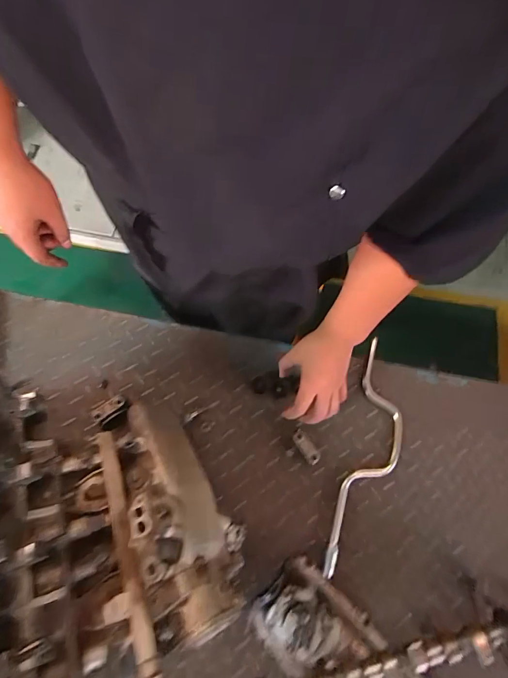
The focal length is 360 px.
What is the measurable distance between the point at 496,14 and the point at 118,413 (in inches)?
25.73

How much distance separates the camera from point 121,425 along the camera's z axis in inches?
25.28

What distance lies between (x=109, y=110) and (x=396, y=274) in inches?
12.93

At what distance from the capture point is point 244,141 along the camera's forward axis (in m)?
0.215

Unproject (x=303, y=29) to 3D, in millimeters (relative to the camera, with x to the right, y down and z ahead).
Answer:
(25, -154, 181)

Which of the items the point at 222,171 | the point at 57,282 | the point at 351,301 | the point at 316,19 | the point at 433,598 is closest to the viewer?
the point at 316,19

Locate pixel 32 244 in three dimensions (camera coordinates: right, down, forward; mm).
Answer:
(-283, -121, 463)

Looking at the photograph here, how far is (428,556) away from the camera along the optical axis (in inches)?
23.94

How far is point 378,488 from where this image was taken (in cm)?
63.6

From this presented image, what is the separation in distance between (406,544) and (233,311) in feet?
1.552

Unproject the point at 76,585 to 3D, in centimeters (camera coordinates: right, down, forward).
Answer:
(-21.4, 29.7, 43.9)

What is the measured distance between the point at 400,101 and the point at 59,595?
533 millimetres

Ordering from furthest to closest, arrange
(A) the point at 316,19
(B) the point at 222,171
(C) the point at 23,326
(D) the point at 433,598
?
1. (C) the point at 23,326
2. (D) the point at 433,598
3. (B) the point at 222,171
4. (A) the point at 316,19

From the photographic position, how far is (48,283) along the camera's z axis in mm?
1374

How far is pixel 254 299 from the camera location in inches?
21.55

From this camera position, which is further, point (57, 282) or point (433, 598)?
point (57, 282)

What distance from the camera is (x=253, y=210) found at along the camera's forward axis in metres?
0.241

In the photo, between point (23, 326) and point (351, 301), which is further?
point (23, 326)

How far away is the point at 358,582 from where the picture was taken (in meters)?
0.584

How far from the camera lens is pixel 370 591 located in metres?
0.586

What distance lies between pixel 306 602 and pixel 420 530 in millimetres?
234

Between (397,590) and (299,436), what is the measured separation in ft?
0.952
